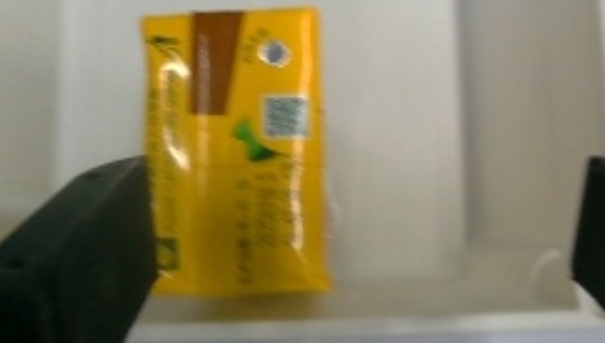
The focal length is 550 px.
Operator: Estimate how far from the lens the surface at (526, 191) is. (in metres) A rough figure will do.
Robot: about 0.19 metres
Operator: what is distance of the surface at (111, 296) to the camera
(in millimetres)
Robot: about 76 millimetres
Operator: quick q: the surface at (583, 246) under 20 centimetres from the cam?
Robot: yes
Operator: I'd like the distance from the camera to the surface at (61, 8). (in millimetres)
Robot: about 235 millimetres
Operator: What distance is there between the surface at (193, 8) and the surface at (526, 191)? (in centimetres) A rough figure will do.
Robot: about 16 centimetres
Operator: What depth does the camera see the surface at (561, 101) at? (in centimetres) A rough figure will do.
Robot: about 17 centimetres
